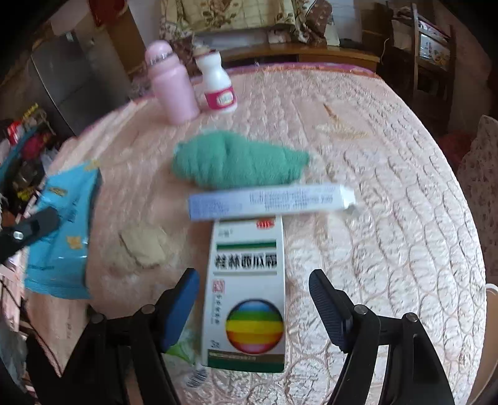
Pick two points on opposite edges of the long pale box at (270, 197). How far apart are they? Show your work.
Physical size ≈ 2.3 cm
Endpoints: (270, 186), (272, 216)
Size in pixels = √((272 − 270)² + (216 − 186)²) = 30 px
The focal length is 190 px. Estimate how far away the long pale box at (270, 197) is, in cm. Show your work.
Depth = focal length × physical size / size in pixels = 190 × 2.3 / 30 = 14.6 cm
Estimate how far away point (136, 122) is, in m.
0.395
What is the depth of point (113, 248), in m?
0.133
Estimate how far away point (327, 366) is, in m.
0.094
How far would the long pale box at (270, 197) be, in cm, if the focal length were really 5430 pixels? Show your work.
Depth = focal length × physical size / size in pixels = 5430 × 2.3 / 30 = 416.3 cm
